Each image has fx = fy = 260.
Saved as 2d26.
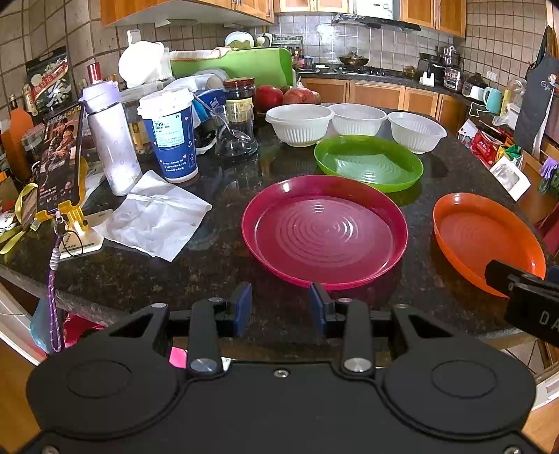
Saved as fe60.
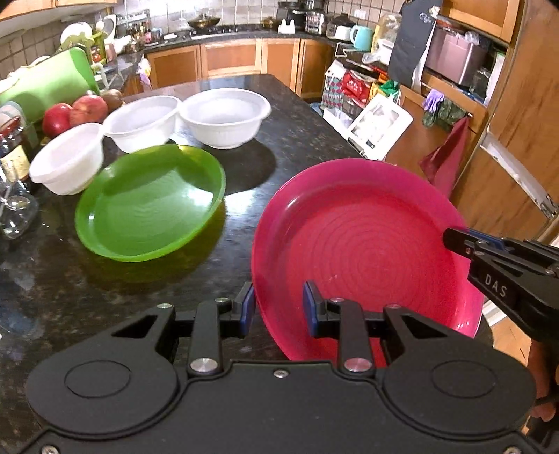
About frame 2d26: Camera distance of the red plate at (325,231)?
about 32.7 centimetres
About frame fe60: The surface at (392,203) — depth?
about 20.9 centimetres
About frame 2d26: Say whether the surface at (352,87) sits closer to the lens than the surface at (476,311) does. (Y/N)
N
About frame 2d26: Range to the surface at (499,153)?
about 152.3 centimetres
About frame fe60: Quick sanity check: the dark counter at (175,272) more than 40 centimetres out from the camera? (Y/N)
N
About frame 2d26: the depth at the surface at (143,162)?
about 50.9 centimetres
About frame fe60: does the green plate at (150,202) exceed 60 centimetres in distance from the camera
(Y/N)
N
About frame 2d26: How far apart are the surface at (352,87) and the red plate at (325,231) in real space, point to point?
about 270.3 centimetres
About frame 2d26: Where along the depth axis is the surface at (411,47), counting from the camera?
about 245.5 centimetres
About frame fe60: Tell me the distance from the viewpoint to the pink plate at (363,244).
about 19.2 centimetres
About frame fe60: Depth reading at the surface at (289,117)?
about 44.6 centimetres
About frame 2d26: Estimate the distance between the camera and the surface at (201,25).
about 139.8 centimetres
